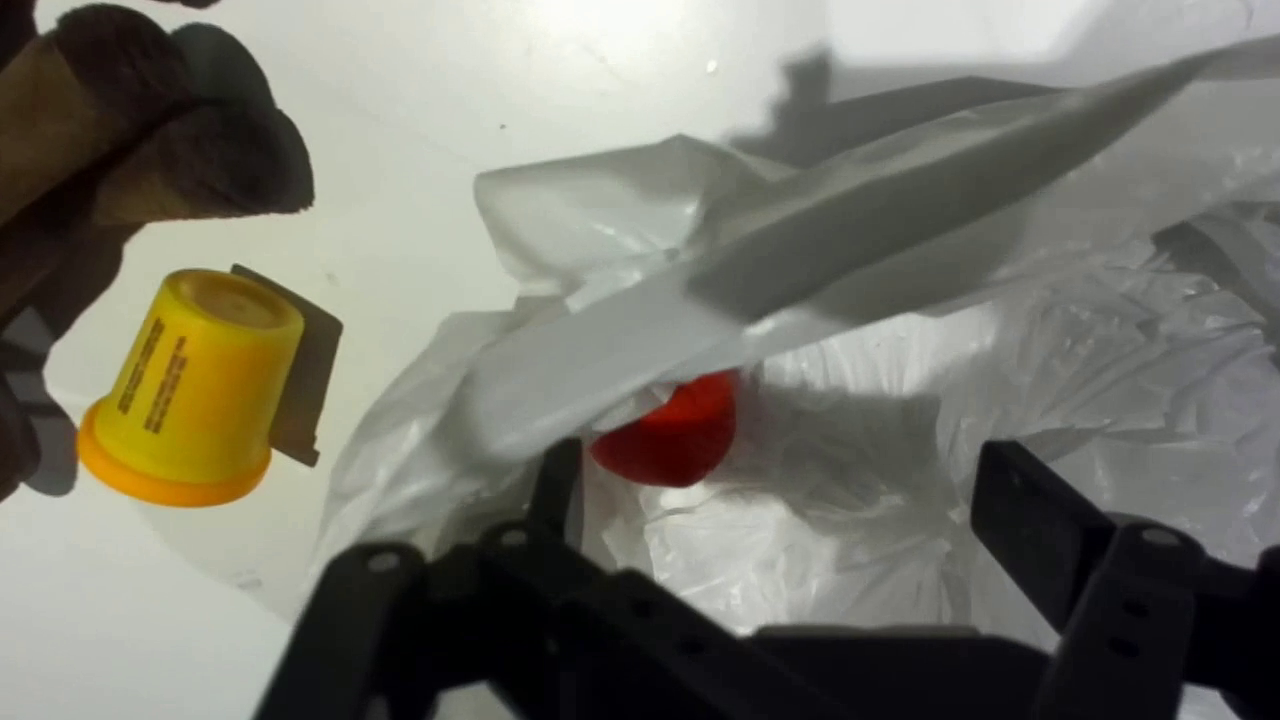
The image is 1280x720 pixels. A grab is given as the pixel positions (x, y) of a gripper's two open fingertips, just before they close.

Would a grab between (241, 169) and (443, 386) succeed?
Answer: No

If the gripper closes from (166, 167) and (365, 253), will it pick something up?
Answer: No

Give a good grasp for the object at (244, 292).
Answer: [[169, 238], [253, 502]]

